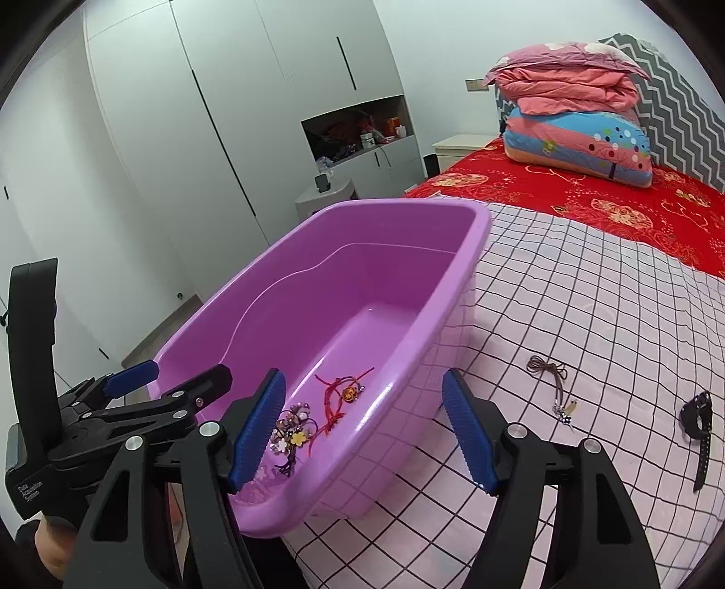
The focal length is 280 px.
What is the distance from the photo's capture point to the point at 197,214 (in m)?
1.224

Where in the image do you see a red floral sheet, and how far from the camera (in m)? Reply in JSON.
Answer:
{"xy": [589, 200], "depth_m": 0.586}

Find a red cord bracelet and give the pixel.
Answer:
(340, 399)

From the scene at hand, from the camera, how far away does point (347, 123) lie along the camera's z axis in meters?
1.930

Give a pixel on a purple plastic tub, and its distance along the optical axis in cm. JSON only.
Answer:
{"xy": [458, 281], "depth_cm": 19.3}

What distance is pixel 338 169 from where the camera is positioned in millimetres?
1713

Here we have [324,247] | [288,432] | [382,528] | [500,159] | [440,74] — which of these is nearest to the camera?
[382,528]

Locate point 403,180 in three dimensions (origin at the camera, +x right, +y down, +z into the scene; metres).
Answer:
(0.323, -1.074, 2.133)

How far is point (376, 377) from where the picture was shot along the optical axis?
0.153 m

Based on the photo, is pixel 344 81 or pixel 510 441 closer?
pixel 510 441

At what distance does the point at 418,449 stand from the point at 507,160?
116.6 centimetres

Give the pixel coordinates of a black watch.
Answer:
[698,431]

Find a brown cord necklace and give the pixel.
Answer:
(559, 376)

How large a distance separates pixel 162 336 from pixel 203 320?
1.926 m

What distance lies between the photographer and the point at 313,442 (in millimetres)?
322

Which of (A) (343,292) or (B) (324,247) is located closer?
(B) (324,247)

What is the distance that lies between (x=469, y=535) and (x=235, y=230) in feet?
5.300

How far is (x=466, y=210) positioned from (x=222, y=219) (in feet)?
4.689

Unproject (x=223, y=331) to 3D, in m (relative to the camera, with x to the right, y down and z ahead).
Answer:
(-0.170, 0.028, 0.303)

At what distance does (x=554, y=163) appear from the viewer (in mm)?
759

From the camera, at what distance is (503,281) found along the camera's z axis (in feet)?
1.440

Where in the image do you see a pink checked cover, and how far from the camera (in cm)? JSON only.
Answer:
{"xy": [589, 317], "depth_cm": 33.0}

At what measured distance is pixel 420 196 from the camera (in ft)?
2.674
